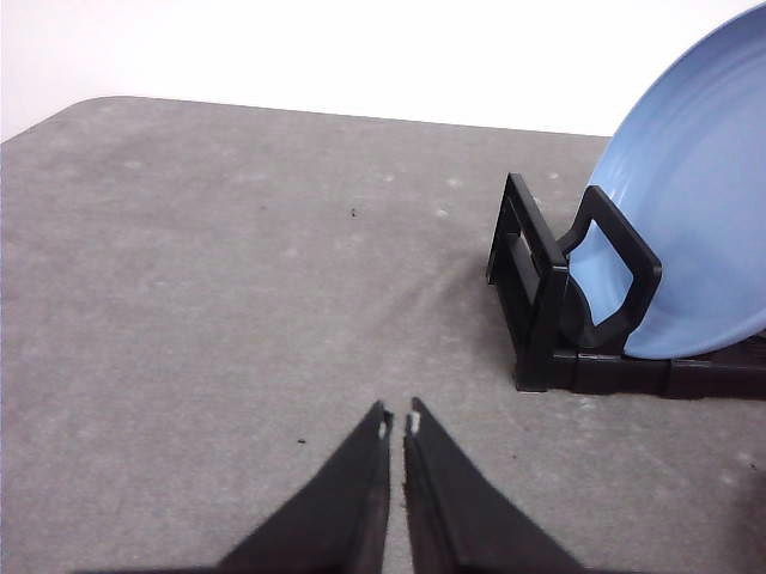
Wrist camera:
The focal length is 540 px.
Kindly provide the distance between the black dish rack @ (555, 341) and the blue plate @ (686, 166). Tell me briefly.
Best guess: 131 mm.

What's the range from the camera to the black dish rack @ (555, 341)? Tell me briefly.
About 292 mm from the camera.

